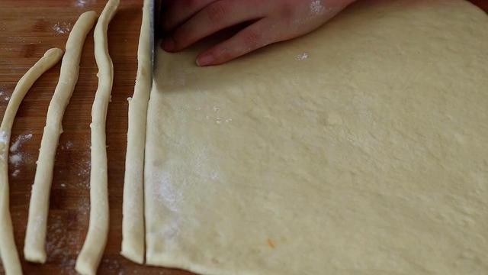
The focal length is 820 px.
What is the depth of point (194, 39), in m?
0.75
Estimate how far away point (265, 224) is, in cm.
63.9
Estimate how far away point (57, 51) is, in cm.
76.0
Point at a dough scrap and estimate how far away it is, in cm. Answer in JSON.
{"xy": [53, 137], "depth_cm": 69.1}
